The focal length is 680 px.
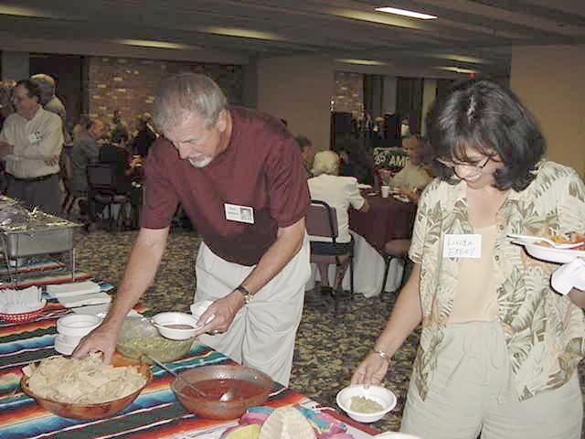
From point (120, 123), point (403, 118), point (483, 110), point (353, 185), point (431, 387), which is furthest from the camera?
point (403, 118)

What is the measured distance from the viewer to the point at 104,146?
6457 millimetres

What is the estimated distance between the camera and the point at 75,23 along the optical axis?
7469 mm

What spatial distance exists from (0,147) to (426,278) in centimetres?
388

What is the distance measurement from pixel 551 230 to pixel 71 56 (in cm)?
1051

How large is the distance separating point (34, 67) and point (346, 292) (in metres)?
7.94

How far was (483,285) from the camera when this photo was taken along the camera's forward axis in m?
1.27

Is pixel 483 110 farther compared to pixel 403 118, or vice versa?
pixel 403 118

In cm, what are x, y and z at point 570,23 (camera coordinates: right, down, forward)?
(250, -176, 613)

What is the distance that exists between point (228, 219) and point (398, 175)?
386cm

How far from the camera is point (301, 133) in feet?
36.7

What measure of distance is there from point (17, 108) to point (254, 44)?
5.35m

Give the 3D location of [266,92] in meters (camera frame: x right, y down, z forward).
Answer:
(-0.42, -2.06, 11.09)

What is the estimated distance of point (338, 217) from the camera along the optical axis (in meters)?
4.20

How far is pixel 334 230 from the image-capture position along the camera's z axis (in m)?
4.12

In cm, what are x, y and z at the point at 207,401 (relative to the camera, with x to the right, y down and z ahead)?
(-15, 32, 118)

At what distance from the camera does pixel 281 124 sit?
1791mm

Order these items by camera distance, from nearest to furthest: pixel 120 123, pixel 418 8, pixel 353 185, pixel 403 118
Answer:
1. pixel 353 185
2. pixel 418 8
3. pixel 120 123
4. pixel 403 118

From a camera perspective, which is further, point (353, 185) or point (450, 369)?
point (353, 185)

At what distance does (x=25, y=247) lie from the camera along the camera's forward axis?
7.50 feet

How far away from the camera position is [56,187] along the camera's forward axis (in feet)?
15.1

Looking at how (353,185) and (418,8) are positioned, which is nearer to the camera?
(353,185)

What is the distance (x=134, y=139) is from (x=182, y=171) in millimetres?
6234
